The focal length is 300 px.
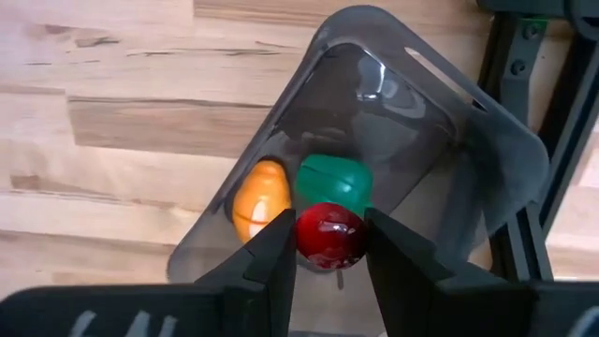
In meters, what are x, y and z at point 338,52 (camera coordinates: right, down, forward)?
(0.023, -0.082, 0.212)

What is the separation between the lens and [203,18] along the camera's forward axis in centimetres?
20.8

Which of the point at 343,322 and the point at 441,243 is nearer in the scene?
the point at 441,243

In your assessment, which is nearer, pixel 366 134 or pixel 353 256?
pixel 353 256

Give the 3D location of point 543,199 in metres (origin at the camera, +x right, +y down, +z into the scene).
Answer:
(0.180, 0.023, 0.227)

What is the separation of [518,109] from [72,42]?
1.011 ft

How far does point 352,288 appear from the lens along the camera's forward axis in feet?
0.938

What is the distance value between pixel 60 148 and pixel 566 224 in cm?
42.7

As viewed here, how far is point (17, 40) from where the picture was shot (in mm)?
216

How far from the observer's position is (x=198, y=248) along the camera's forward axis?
27.6 cm

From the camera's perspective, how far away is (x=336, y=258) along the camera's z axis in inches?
3.66

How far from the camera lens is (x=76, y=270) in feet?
0.949

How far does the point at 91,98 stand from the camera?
0.230 m

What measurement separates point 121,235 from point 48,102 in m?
0.123

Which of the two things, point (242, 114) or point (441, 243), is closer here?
point (242, 114)

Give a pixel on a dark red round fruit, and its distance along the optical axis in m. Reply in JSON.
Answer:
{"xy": [329, 235], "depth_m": 0.091}

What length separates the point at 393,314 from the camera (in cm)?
7.8

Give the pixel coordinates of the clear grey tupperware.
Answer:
(440,140)

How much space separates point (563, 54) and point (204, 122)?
0.263m
